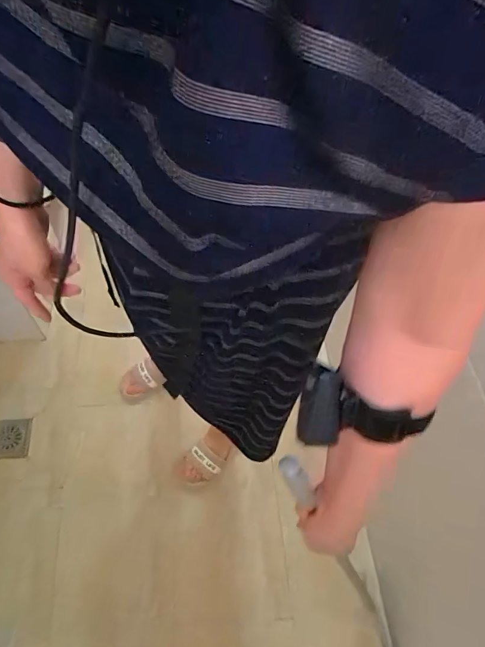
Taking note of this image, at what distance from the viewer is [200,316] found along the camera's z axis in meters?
0.43

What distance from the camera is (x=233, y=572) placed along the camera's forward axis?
38.26 inches

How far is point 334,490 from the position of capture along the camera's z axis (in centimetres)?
38.0

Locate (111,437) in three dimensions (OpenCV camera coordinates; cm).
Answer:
(-39.9, 34.7, 114.1)

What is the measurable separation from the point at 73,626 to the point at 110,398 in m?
0.61

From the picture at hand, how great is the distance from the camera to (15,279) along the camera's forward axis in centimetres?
43.9

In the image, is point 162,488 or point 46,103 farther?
point 162,488

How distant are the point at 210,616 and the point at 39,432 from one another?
28.33 inches

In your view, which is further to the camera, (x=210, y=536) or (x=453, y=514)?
(x=210, y=536)

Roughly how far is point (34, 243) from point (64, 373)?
3.050ft

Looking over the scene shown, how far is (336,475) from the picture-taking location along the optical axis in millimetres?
381

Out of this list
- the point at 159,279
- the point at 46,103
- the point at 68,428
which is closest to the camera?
the point at 46,103

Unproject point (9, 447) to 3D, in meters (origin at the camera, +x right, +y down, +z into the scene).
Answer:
(-0.705, 0.376, 1.108)

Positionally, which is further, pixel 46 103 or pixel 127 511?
pixel 127 511

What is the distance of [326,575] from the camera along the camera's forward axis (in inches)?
39.56

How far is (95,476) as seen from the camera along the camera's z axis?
106.6 cm

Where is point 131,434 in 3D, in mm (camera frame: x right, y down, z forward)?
(-341, 340, 1152)

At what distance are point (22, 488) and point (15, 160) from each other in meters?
0.97

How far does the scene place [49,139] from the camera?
0.25 metres

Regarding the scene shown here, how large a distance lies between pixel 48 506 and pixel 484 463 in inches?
40.50

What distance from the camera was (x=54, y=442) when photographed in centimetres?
111.9

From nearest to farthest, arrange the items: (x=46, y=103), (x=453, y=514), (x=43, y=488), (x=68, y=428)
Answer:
(x=46, y=103)
(x=453, y=514)
(x=43, y=488)
(x=68, y=428)

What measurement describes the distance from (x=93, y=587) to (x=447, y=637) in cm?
77.4
